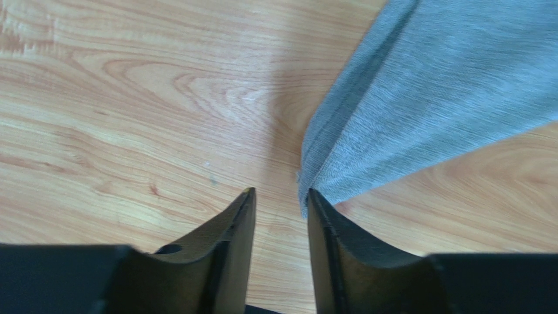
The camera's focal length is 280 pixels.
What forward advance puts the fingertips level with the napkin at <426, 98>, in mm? 52 mm
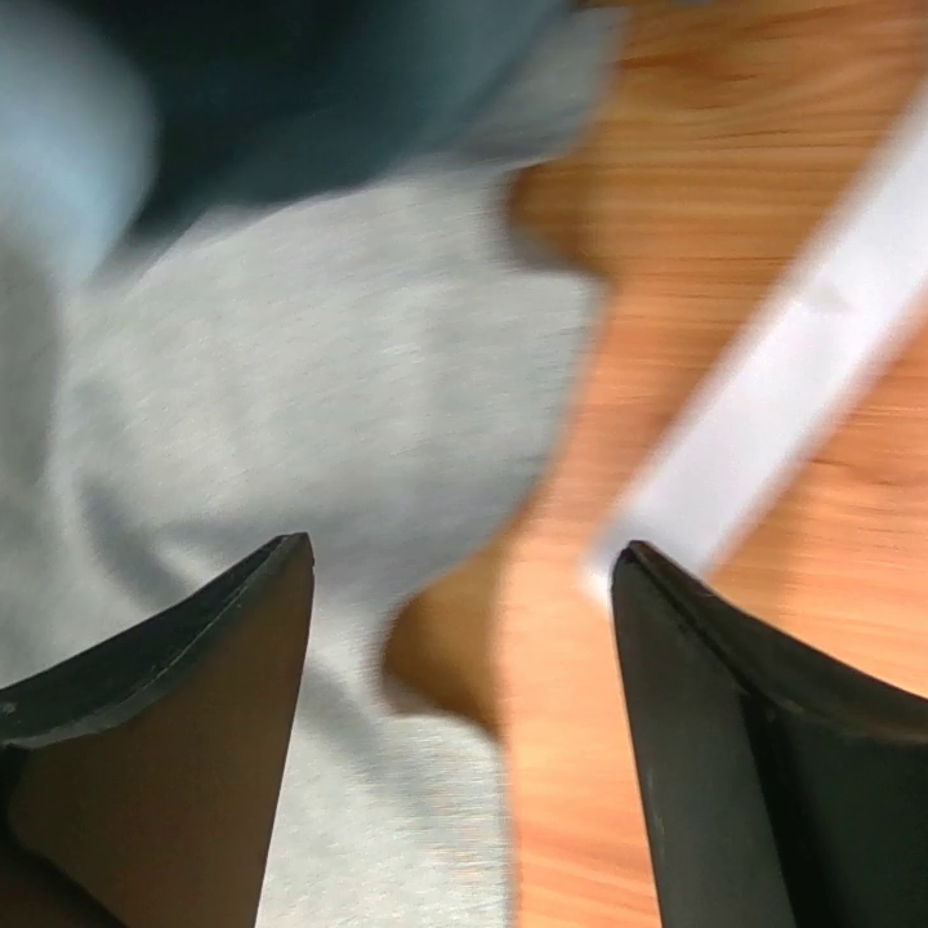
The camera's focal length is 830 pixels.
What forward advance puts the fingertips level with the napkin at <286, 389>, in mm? 127 mm
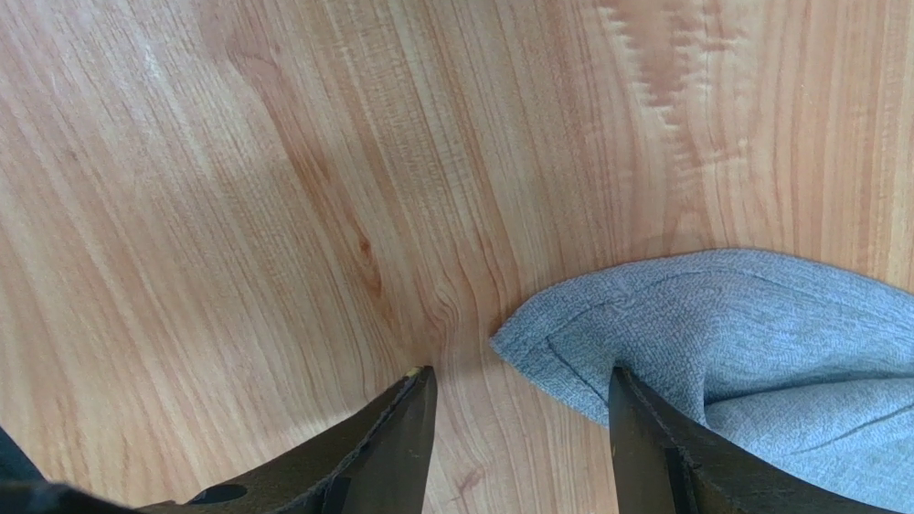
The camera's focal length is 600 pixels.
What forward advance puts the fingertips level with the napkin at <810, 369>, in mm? 26 mm
